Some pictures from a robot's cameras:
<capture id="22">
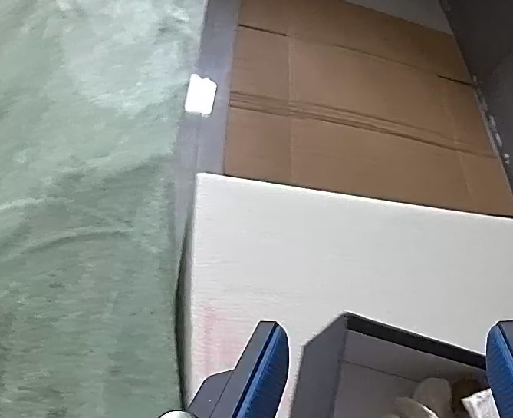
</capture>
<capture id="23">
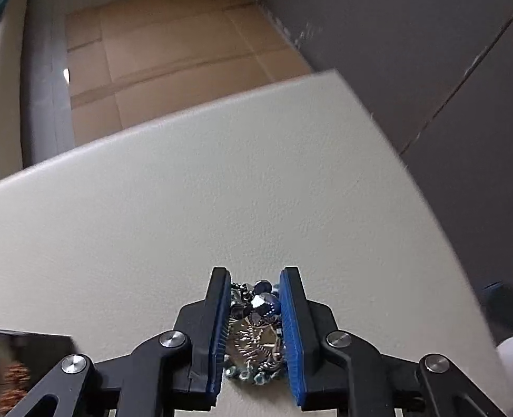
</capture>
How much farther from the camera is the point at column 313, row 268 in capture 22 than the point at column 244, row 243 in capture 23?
68 millimetres
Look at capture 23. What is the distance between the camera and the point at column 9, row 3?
approximately 578 millimetres
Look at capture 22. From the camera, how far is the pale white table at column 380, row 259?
approximately 299 millimetres
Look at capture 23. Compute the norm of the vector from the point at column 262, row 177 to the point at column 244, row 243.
approximately 52 millimetres
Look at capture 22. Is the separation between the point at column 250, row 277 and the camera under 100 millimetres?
no
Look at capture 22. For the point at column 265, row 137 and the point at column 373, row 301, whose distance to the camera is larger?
the point at column 265, row 137
